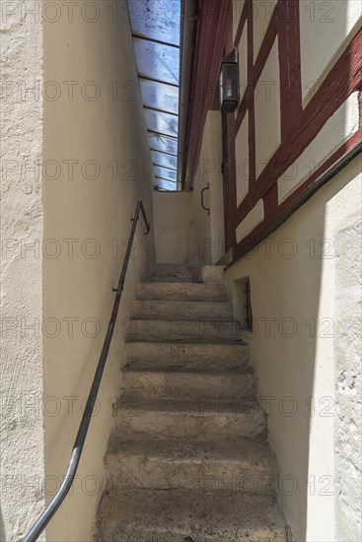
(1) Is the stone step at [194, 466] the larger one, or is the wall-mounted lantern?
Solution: stone step
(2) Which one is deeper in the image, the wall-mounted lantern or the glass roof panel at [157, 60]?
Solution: glass roof panel
